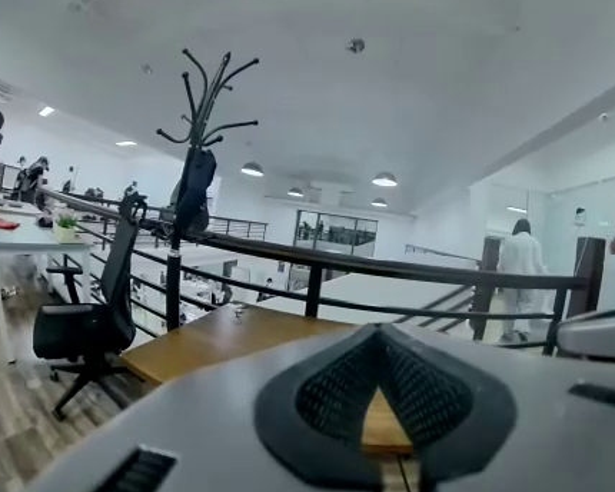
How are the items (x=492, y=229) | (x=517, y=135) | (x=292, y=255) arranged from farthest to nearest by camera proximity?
(x=492, y=229) → (x=517, y=135) → (x=292, y=255)

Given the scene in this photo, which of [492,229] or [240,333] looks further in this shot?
[492,229]

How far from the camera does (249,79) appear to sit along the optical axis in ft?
10.509

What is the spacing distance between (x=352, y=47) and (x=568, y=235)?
4222 millimetres

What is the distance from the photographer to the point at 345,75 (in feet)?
8.803

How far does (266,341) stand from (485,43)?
3480 millimetres

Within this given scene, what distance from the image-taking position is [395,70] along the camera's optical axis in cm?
229.5

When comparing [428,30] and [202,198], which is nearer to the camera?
[202,198]

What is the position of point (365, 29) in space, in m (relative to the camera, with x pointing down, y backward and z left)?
(-2.625, -1.802, -0.521)

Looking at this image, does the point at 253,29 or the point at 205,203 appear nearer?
the point at 205,203

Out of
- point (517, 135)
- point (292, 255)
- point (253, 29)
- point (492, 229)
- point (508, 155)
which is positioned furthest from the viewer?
point (492, 229)

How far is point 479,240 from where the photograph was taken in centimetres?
284.6

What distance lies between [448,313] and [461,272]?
22.4cm

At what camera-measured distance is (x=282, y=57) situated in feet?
8.622

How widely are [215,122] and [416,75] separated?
13.992 feet

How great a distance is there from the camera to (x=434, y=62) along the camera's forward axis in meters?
1.899

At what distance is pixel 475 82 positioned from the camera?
190.0cm

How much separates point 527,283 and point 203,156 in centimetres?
157.3

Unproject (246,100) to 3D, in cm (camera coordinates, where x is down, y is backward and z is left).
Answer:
(-276.0, -377.5, 133.4)

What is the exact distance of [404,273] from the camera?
0.930 meters

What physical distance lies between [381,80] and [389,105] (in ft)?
1.707

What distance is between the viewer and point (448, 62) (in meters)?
1.804

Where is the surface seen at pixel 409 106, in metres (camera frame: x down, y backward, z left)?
(-2.337, -2.846, -1.597)
